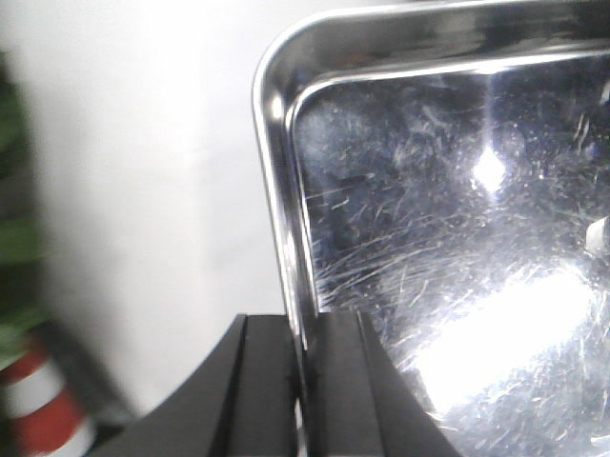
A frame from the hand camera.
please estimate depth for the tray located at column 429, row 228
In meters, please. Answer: 0.16
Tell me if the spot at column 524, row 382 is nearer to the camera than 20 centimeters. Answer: yes
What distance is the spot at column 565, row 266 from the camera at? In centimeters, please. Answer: 16
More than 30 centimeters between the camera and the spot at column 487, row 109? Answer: no
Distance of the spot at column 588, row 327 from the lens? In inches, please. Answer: 6
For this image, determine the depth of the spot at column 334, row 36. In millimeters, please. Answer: 140
